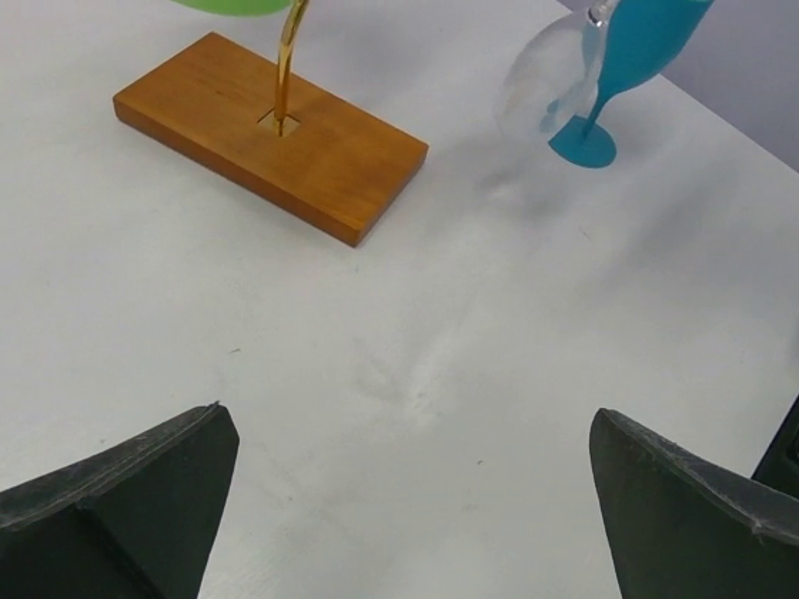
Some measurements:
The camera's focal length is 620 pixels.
Q: After going 0.16 meters forward, am I still short of the stem seen at (284, 82)?
A: Yes
Q: Should the TCP slide left or right to align with the stem seen at (284, 82)?
A: To line up with the stem seen at (284, 82), the gripper must shift left.
